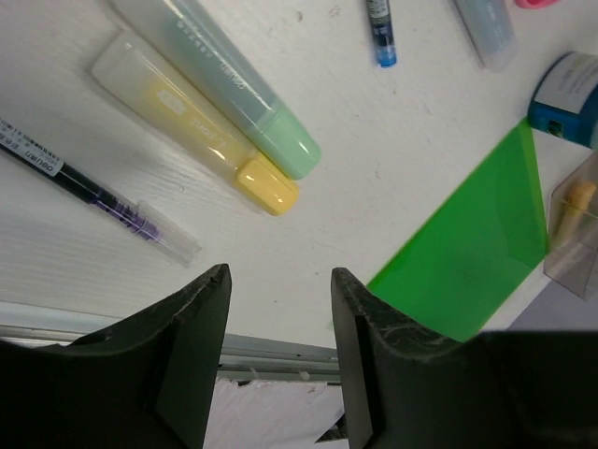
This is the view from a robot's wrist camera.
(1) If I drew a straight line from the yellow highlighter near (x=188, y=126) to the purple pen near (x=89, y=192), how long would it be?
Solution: approx. 51 mm
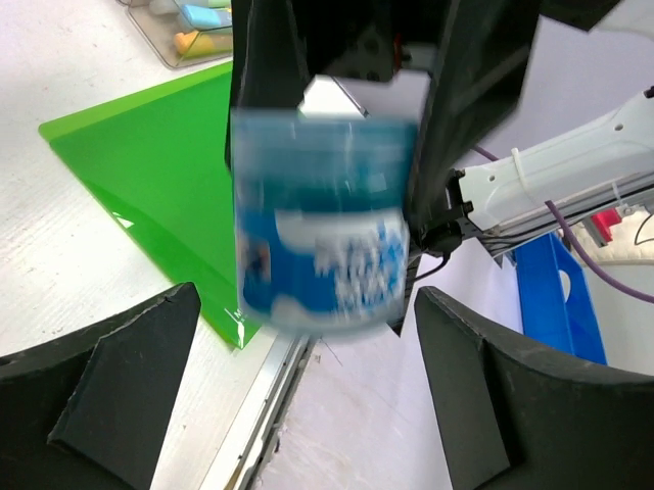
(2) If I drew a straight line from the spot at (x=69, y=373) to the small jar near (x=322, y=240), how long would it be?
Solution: approx. 70 mm
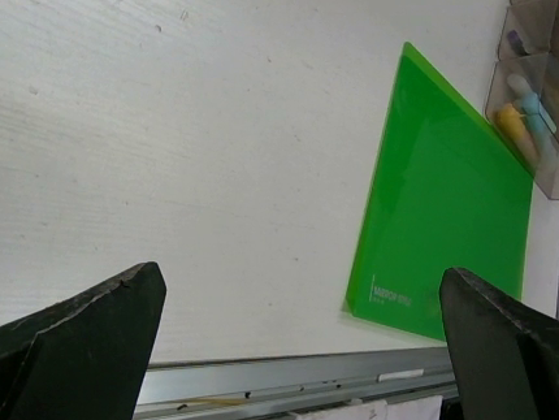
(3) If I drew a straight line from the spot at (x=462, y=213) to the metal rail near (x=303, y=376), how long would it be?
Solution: approx. 249 mm
